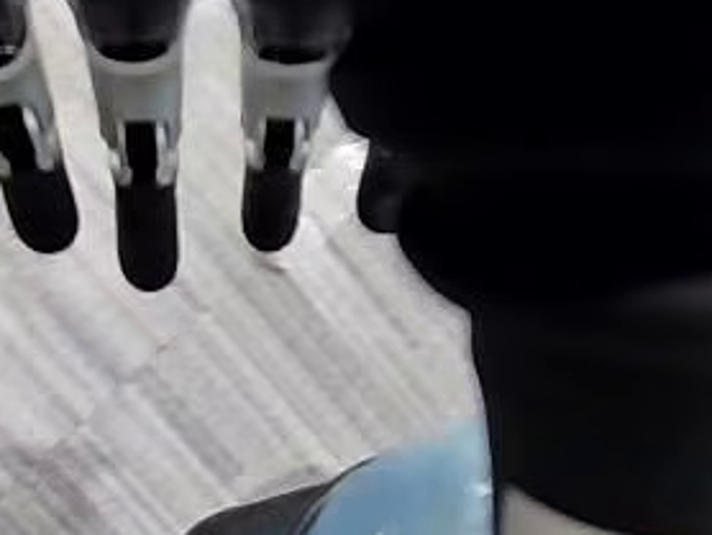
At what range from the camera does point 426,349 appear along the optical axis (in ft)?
2.51

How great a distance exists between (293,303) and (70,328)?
0.20m

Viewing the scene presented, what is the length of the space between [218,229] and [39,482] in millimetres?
267

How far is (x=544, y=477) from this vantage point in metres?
0.07

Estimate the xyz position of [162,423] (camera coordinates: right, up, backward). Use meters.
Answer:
(-0.154, -0.123, -0.599)

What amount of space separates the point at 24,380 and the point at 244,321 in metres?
0.20

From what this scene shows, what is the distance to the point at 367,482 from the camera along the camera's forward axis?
39.4 cm

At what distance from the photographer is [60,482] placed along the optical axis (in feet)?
1.78

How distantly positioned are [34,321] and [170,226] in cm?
46.2

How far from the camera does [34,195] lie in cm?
14.6

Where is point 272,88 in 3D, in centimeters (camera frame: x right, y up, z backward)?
(-1.4, 2.9, -13.6)

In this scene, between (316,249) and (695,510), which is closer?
(695,510)

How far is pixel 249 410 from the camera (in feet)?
2.11

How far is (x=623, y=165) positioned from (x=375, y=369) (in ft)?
2.23

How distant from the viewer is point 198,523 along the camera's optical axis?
1.922 feet

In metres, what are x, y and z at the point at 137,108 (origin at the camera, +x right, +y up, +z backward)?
(-0.037, 0.027, -0.134)

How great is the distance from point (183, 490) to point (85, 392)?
0.363 ft

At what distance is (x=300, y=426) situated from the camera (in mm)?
665

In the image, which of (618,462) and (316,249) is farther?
(316,249)

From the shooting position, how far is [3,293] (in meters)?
0.56
